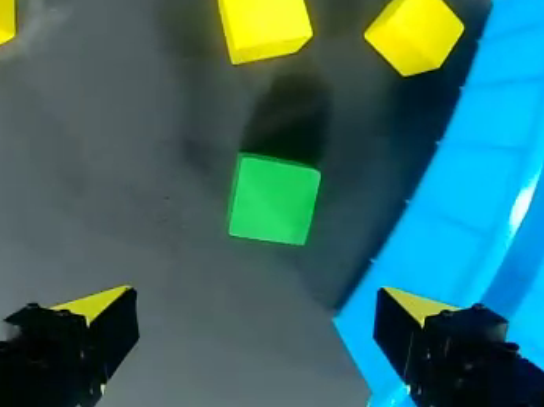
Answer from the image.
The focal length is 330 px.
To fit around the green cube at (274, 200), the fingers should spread 3 centimetres.
